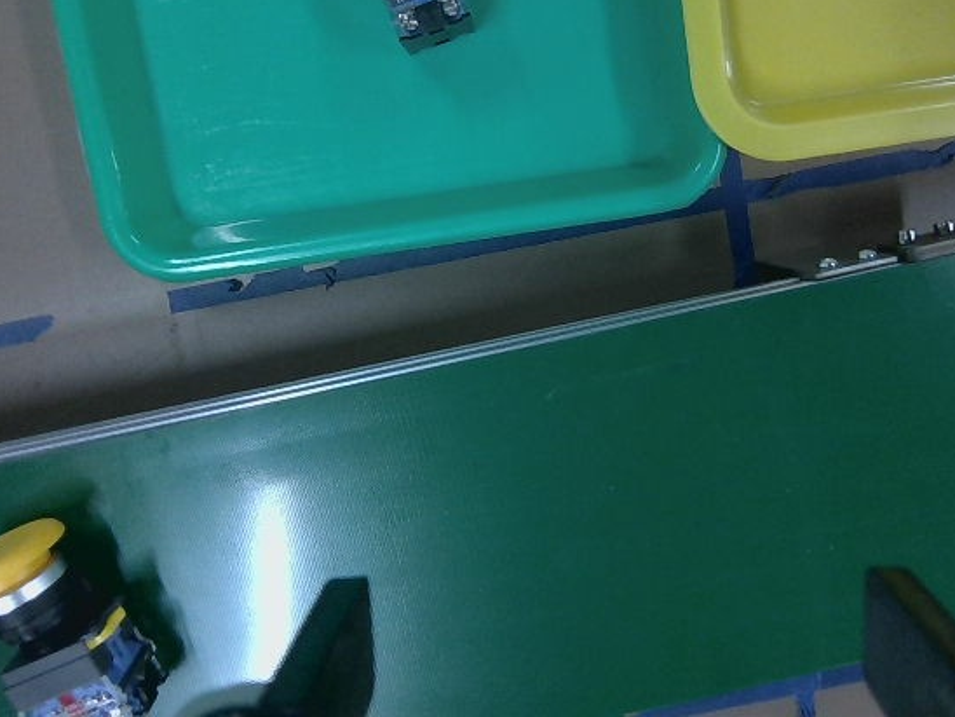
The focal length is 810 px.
How far should the hand move laterally to line up with the yellow button at x=20, y=552? (in centimetres) No need to be exact. 19 centimeters to the left.
How much approach distance remains between the fingertips and the yellow button at x=20, y=552? (in centimetres) No need to be exact. 11 centimeters.
